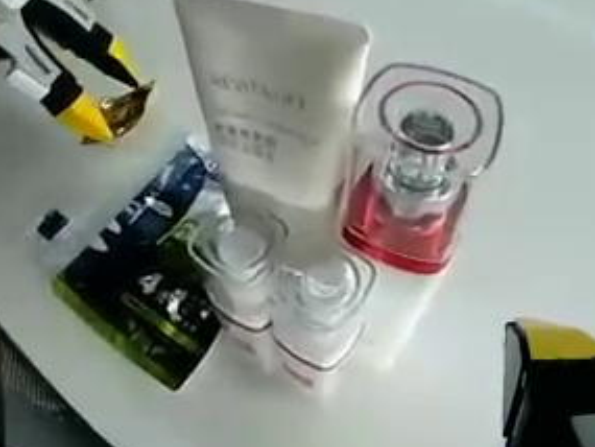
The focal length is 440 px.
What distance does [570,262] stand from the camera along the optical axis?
25.6 centimetres

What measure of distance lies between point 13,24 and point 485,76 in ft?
1.295

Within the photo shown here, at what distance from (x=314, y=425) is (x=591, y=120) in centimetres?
33.7

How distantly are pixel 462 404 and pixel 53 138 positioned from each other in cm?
36.9

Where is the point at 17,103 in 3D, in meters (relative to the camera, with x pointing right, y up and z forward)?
(-0.284, 0.112, 0.369)

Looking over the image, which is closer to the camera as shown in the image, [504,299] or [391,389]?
[391,389]

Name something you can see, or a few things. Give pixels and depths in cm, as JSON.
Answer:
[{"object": "white tube", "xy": [272, 118], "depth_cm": 12.4}]

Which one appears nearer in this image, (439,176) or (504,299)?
(439,176)

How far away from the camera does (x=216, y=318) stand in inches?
9.69

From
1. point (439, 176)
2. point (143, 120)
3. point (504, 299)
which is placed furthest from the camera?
point (143, 120)

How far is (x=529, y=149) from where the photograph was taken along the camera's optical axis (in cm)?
31.2

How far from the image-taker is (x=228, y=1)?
0.336ft

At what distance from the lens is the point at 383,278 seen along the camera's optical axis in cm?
14.1

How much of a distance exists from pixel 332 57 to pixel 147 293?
20.2 cm

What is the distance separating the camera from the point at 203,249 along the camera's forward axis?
0.464 ft

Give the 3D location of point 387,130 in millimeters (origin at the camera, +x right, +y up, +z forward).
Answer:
(23, 23, 108)

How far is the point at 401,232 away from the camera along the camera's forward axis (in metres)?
0.127

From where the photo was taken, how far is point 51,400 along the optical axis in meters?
0.219
